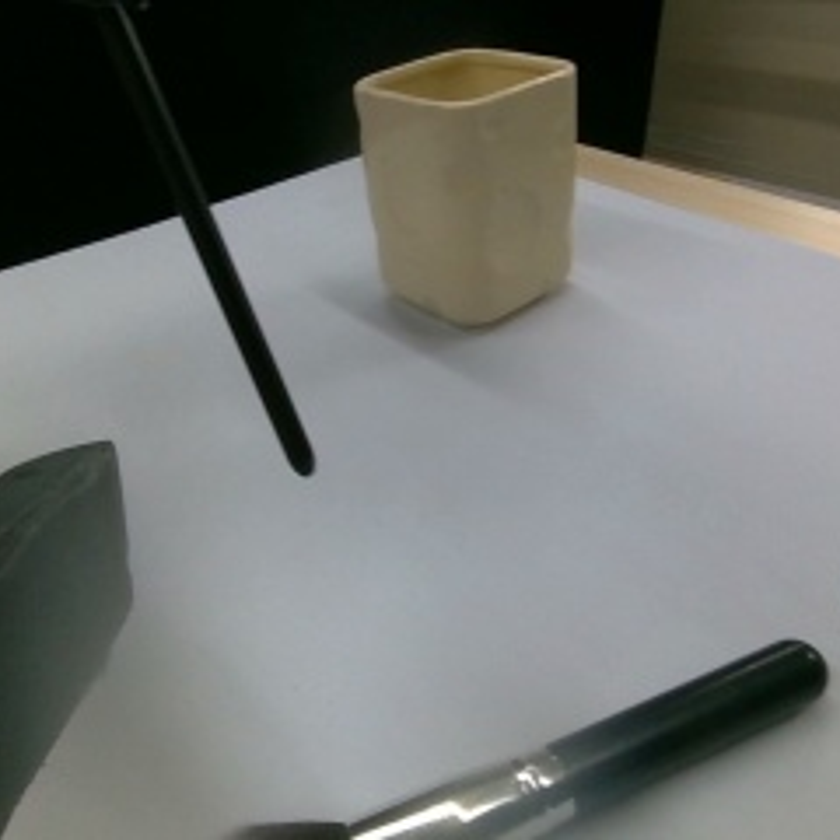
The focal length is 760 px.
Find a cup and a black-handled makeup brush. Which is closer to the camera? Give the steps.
Cup: pixel (467, 110), depth: about 30.5 cm
Black-handled makeup brush: pixel (519, 796), depth: about 17.3 cm
Depths: 17.3 < 30.5
Answer: black-handled makeup brush
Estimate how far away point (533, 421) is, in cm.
30.9
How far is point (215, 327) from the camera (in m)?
0.404
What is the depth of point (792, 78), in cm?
136.3
